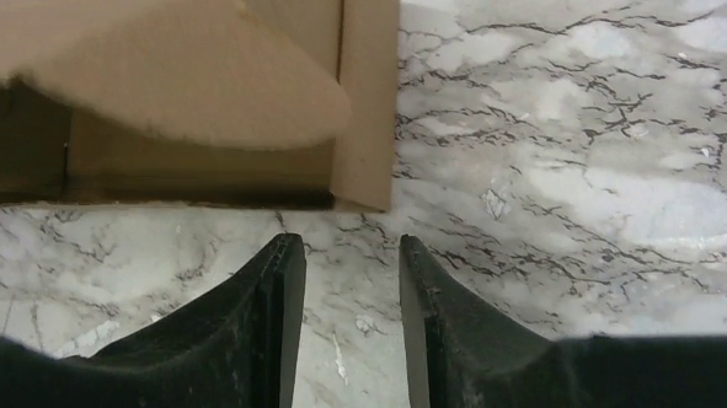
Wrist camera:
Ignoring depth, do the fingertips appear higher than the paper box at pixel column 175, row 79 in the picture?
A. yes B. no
B
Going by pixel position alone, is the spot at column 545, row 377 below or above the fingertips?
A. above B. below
B
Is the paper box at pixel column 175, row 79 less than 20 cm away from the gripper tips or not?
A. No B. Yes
B
